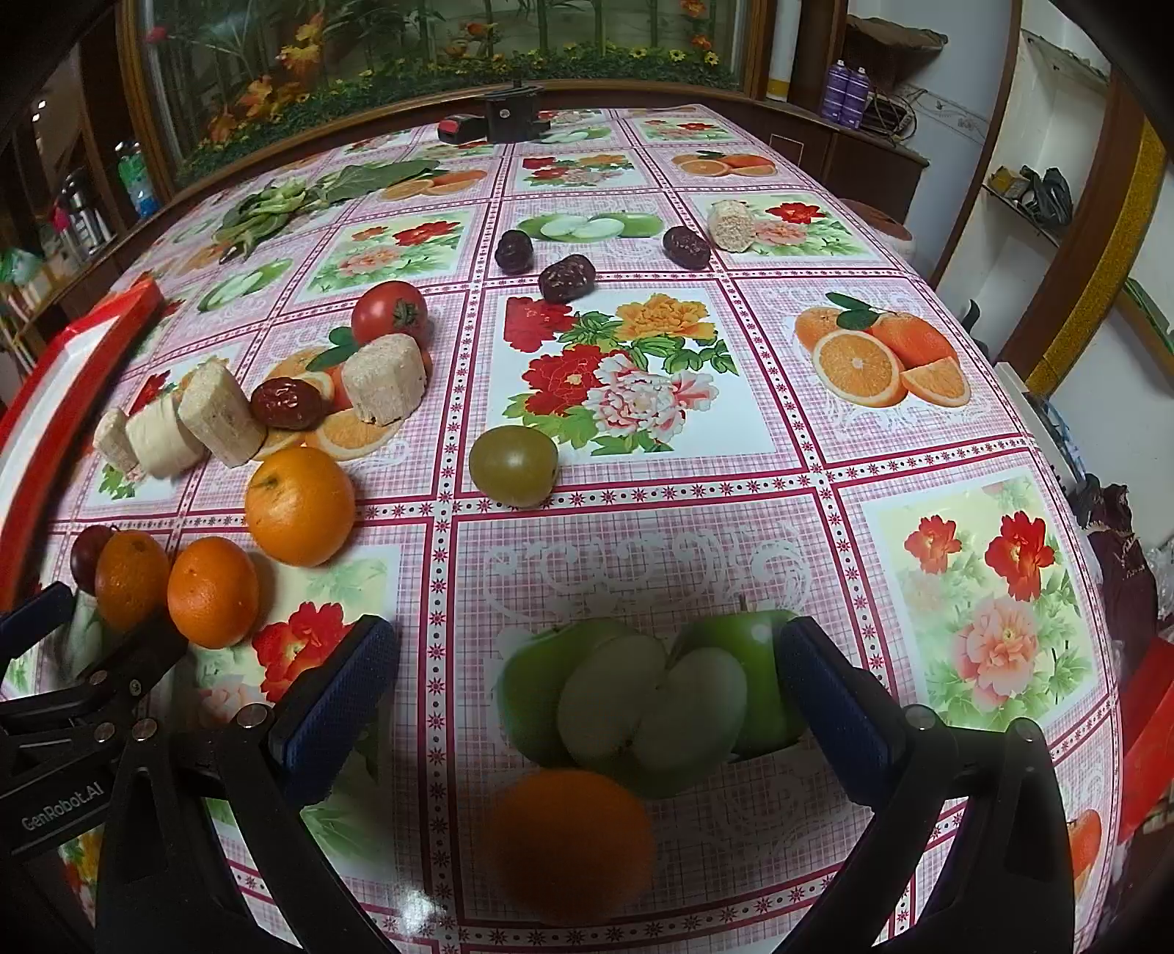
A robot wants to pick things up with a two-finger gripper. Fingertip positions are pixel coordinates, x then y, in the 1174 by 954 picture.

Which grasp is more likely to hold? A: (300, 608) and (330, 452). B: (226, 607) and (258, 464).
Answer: A

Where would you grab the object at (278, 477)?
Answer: [[260, 590], [374, 456]]

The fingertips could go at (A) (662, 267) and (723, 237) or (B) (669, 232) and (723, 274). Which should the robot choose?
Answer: B

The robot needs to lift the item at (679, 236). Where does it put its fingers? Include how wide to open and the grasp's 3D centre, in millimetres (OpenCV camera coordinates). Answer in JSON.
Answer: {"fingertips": [[655, 241], [717, 269]], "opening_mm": 42, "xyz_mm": [51, -119, 202]}

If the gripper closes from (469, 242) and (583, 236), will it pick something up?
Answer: No

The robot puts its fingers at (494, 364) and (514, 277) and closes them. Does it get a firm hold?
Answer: No

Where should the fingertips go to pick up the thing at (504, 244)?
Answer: [[475, 267], [553, 255]]

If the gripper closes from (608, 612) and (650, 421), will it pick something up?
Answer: No

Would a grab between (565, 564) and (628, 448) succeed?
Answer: No

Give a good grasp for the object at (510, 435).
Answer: [[486, 539], [542, 426]]

